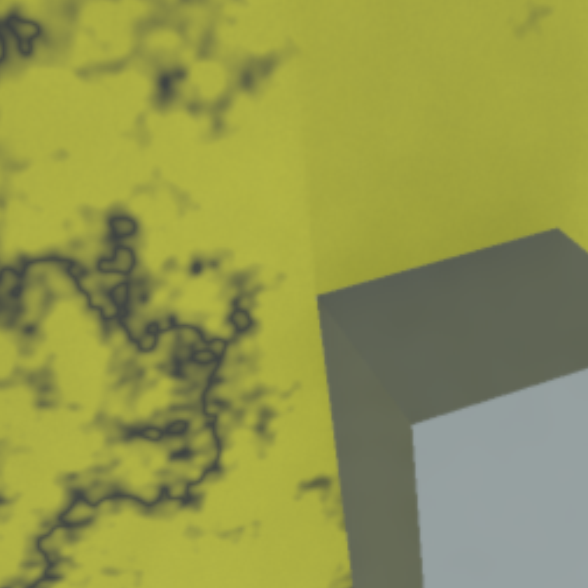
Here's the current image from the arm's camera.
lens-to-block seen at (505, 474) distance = 16.6 cm
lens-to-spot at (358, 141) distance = 17.7 cm
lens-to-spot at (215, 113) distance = 16.7 cm
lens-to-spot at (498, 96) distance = 18.2 cm
